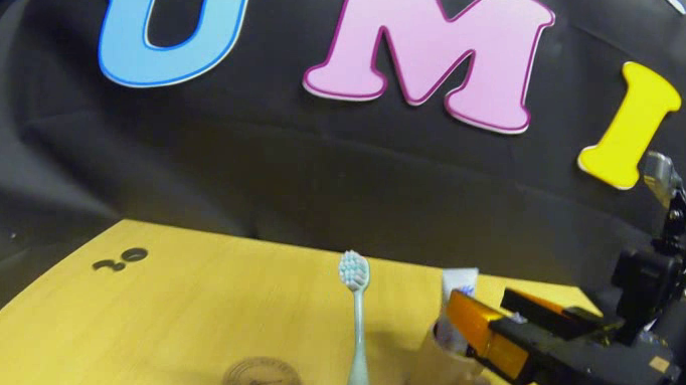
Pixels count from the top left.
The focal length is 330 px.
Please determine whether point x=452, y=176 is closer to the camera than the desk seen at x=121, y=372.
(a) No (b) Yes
a
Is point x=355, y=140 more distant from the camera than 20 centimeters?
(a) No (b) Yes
b
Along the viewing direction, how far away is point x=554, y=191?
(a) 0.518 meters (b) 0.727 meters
a
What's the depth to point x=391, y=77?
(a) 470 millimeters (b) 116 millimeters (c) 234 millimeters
a
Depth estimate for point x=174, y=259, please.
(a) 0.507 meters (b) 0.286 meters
a
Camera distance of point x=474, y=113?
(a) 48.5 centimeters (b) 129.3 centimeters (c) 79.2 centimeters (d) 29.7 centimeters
a
